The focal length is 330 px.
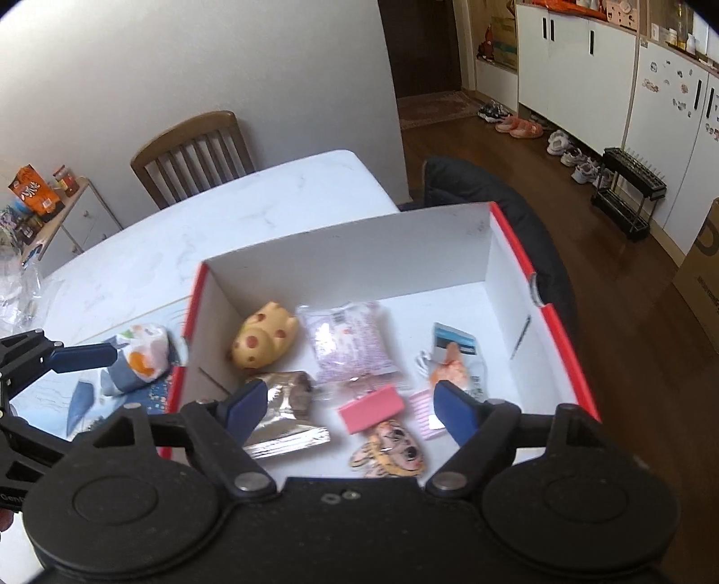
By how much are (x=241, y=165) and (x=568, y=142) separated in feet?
6.310

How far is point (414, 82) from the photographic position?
2401 millimetres

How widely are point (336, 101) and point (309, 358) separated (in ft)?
3.664

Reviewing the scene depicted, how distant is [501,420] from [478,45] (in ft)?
10.175

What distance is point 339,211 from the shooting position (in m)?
0.476

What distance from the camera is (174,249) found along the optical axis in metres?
0.517

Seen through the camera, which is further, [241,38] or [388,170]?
[388,170]

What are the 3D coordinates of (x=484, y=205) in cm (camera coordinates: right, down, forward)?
(11.6, -8.9, 27.0)

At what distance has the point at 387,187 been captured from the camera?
1448mm

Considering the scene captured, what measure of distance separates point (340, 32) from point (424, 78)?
1955 mm

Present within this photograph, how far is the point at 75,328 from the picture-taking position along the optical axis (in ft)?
1.520

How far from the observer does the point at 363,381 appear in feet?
0.981

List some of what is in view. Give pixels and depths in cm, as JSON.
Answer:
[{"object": "wooden chair", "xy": [193, 152], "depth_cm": 109.6}, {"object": "black cushion", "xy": [508, 197], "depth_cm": 36.5}, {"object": "silver foil packet", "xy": [283, 418], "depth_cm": 25.8}, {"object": "yellow spotted toy", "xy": [265, 334], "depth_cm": 30.8}, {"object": "pink snack bag", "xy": [348, 343], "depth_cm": 28.7}, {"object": "pink clip", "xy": [371, 406], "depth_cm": 26.5}]

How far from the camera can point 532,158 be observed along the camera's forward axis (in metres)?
1.741

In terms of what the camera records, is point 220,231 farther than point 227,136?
No

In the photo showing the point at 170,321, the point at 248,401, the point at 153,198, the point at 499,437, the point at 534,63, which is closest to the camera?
the point at 499,437

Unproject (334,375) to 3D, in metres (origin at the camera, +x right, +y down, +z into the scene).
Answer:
(-0.016, 0.058, 0.280)

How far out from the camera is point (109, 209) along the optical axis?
1.139 metres
